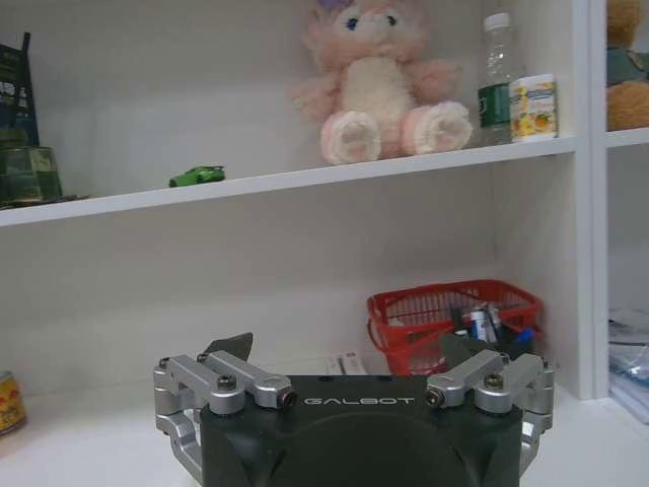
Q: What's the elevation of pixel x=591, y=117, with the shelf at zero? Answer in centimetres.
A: Approximately 36.4 centimeters
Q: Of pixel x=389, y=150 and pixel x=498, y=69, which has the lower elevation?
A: Pixel x=389, y=150
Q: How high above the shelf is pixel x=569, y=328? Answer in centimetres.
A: Approximately 9.4 centimeters
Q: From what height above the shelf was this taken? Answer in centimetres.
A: Approximately 33.9 centimeters
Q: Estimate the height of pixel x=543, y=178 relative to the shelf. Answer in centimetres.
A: Approximately 29.4 centimeters
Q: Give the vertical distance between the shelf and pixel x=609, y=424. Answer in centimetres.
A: Approximately 0.0 centimeters
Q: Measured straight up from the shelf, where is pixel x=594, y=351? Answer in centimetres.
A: Approximately 6.8 centimeters
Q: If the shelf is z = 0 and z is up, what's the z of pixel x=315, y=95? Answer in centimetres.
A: Approximately 44.9 centimeters
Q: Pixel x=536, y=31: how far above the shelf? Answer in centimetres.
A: Approximately 48.6 centimeters
